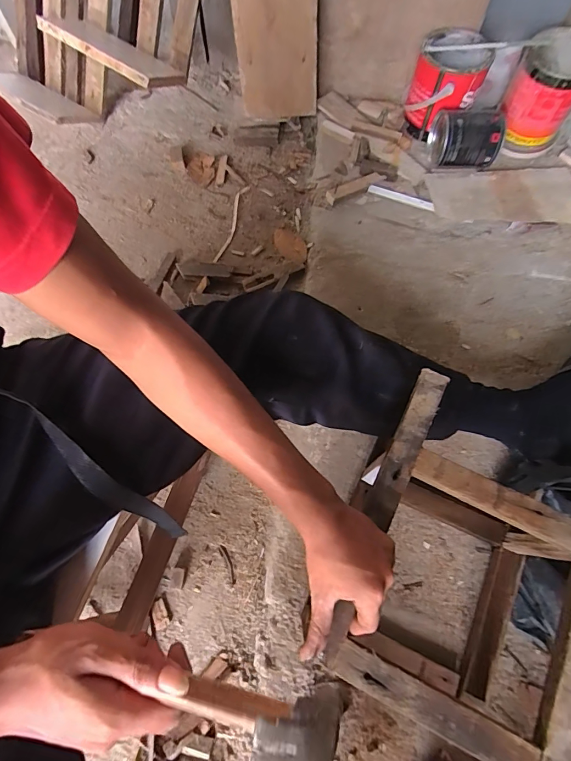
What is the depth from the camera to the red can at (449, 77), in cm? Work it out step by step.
Edges: (467, 28), (417, 138)
Real size across the view ~ 27.2 cm
Size in pixels = sqrt((467 - 417)**2 + (138 - 28)**2) = 121 px
Focal length ~ 390 px
Distance = focal length * real size / size in pixels = 390 * 27.2 / 121 = 87.7 cm
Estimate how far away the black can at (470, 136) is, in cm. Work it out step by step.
Edges: (426, 140), (503, 140)
Real size across the view ~ 16.9 cm
Size in pixels = 503 - 426 = 77 px
Distance = focal length * real size / size in pixels = 390 * 16.9 / 77 = 85.6 cm
